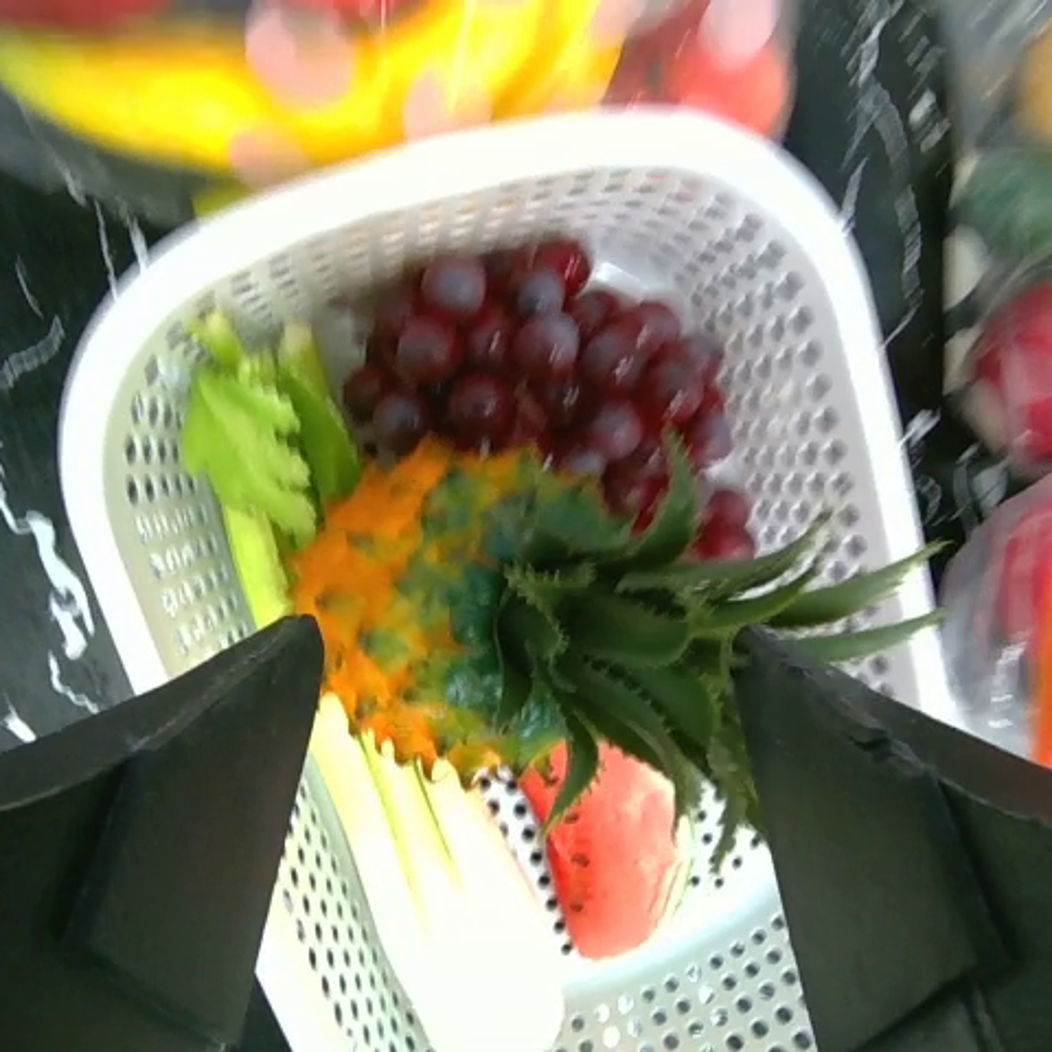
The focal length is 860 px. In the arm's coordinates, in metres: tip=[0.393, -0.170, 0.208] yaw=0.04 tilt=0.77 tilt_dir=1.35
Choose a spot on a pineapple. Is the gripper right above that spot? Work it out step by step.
Pineapple: pixel (430, 592)
Where the gripper would land: (455, 568)
Error right in the image ≈ -0.006 m
Error up in the image ≈ -0.007 m
Image right, in the arm's axes = (cos(yaw), sin(yaw)) = (cos(0.04), sin(0.04)) = (0.999, 0.040)
Image up, in the arm's axes = (-sin(yaw), cos(yaw)) = (-0.040, 0.999)
Move = error right × image right + error up × image up = -0.006 × (0.999, 0.040) + (-0.007) × (-0.040, 0.999) = (-0.006, -0.007) m
Target = tip + move = (0.393, -0.170) + (-0.006, -0.007) = (0.387, -0.177) m
Distance to move = √((-0.006)² + (-0.007)²) = 0.009 m
Lined up (within 0.02 m)? 0.009 < 0.02, so yes
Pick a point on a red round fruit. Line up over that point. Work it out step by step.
Red round fruit: pixel (562, 253)
Where the gripper would land: (455, 568)
Error right in the image ≈ 0.045 m
Error up in the image ≈ 0.095 m
Image right, in the arm's axes = (cos(yaw), sin(yaw)) = (cos(0.04), sin(0.04)) = (0.999, 0.040)
Image up, in the arm's axes = (-sin(yaw), cos(yaw)) = (-0.040, 0.999)
Move = error right × image right + error up × image up = 0.045 × (0.999, 0.040) + 0.095 × (-0.040, 0.999) = (0.041, 0.097) m
Target = tip + move = (0.393, -0.170) + (0.041, 0.097) = (0.434, -0.073) m
Distance to move = √(0.041² + 0.097²) = 0.105 m
Lined up before moving (within 0.02 m)? 0.105 ≥ 0.02, so no
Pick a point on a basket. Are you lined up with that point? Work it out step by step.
Basket: pixel (702, 218)
Where the gripper would land: (455, 568)
Error right in the image ≈ 0.087 m
Error up in the image ≈ 0.106 m
Image right, in the arm's axes = (cos(yaw), sin(yaw)) = (cos(0.04), sin(0.04)) = (0.999, 0.040)
Image up, in the arm's axes = (-sin(yaw), cos(yaw)) = (-0.040, 0.999)
Move = error right × image right + error up × image up = 0.087 × (0.999, 0.040) + 0.106 × (-0.040, 0.999) = (0.083, 0.109) m
Target = tip + move = (0.393, -0.170) + (0.083, 0.109) = (0.476, -0.061) m
Distance to move = √(0.083² + 0.109²) = 0.137 m
Lined up (within 0.02 m)? 0.137 ≥ 0.02, so no
